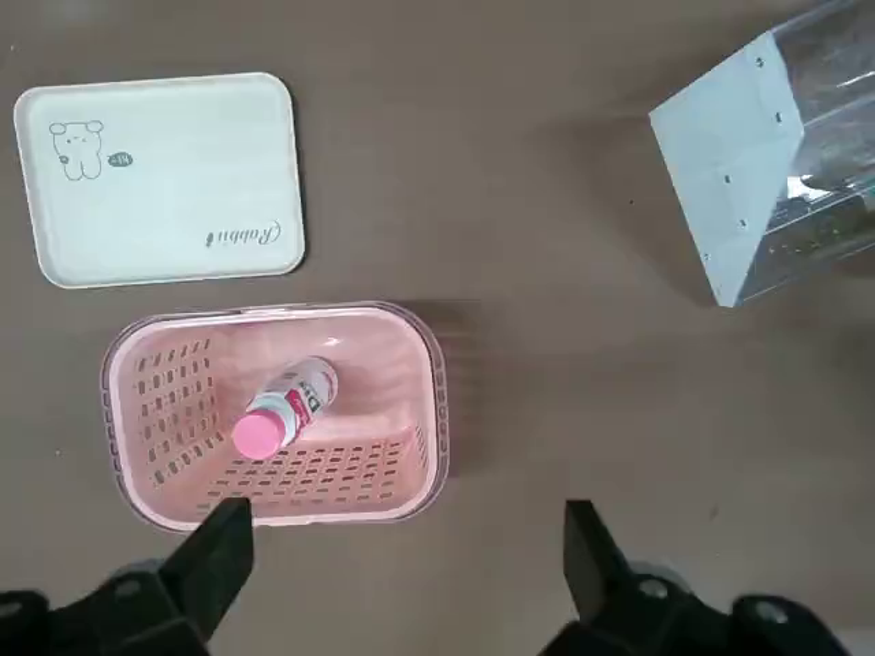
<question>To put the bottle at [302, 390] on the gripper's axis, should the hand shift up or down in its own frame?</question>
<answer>down</answer>
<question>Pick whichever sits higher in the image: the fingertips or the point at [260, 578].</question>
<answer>the fingertips</answer>
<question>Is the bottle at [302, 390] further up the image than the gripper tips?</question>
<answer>yes</answer>
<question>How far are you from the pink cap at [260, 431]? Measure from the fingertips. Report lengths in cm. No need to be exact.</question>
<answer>31 cm</answer>
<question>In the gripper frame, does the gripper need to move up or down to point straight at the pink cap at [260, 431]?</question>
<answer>down</answer>
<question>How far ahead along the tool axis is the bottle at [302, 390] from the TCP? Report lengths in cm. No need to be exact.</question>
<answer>34 cm</answer>
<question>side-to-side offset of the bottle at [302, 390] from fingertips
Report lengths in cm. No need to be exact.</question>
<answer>13 cm to the left</answer>
